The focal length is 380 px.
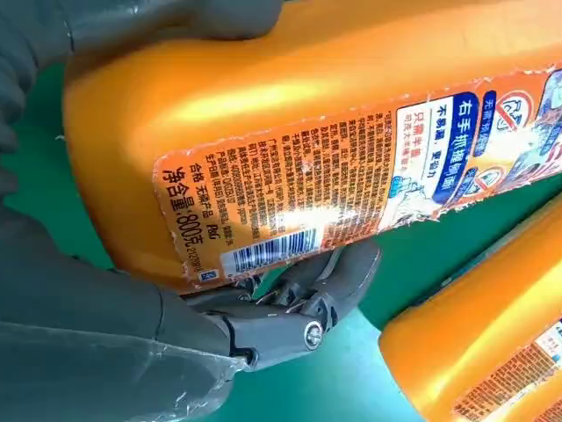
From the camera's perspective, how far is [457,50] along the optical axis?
0.321ft

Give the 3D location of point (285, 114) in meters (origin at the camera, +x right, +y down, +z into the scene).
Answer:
(0.001, -0.023, 0.092)

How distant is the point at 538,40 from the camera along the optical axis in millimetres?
102

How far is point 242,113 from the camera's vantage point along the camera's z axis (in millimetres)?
90

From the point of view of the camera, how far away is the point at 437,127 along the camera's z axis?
4.13 inches

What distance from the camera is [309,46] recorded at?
9.3 centimetres

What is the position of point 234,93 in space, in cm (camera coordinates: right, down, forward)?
(-1.1, -2.7, 8.9)

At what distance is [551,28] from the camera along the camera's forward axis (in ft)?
0.337

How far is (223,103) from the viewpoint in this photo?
0.289 feet

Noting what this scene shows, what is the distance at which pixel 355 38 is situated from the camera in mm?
94

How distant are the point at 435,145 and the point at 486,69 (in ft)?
0.075

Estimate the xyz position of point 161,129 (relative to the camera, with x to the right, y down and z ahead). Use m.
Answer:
(-0.027, -0.018, 0.086)

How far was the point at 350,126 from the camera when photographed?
0.097 metres
